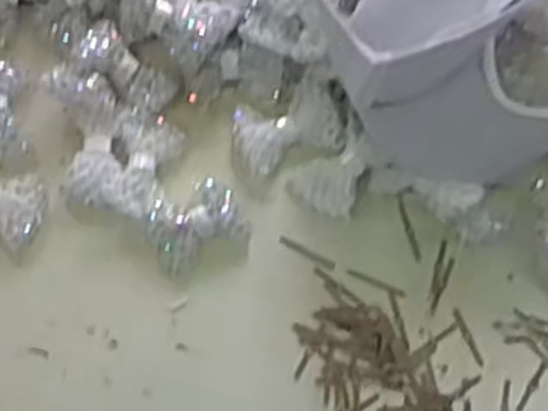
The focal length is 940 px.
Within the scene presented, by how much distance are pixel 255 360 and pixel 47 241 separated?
11.4 cm

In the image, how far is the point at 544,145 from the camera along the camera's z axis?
50.5cm

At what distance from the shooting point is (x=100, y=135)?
45.8 cm

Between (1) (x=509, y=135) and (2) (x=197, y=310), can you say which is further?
(1) (x=509, y=135)

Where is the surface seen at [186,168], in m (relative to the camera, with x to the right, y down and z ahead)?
(-0.044, -0.018, 0.467)

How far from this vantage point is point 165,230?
43.9 centimetres

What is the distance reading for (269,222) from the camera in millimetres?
467

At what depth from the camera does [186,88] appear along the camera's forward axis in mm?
476

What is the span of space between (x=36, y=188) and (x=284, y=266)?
126 mm

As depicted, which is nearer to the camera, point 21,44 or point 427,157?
point 21,44

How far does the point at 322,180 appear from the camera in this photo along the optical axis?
1.544 feet

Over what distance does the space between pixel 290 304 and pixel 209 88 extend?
118 millimetres

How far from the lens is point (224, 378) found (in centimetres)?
43.4

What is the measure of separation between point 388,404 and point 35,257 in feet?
0.59

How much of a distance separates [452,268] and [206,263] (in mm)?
120

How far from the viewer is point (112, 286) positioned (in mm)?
441

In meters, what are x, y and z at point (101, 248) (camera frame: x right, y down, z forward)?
(-0.083, 0.021, 0.446)

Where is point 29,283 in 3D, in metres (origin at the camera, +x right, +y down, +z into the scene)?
(-0.116, 0.037, 0.436)

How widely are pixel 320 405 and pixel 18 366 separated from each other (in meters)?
0.14

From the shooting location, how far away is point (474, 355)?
0.46m
